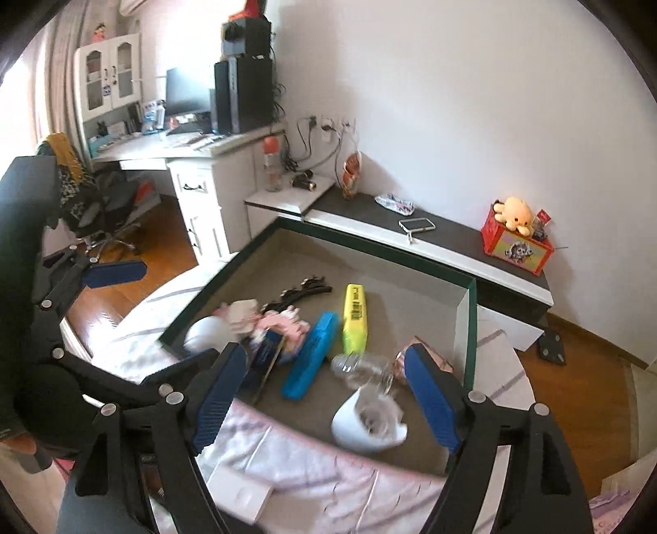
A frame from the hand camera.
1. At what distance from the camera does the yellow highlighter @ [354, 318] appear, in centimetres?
Roughly 27.1cm.
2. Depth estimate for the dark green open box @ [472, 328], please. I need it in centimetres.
22.9cm.
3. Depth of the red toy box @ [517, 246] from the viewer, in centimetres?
83.7cm or so.
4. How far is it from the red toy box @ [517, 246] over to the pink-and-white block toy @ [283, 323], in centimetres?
About 106.4cm.
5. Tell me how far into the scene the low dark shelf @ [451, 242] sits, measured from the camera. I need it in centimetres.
96.7cm, roughly.
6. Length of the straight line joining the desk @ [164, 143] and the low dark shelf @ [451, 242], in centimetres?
That's roughly 147.3cm.
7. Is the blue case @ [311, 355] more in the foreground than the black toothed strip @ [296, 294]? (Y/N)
Y
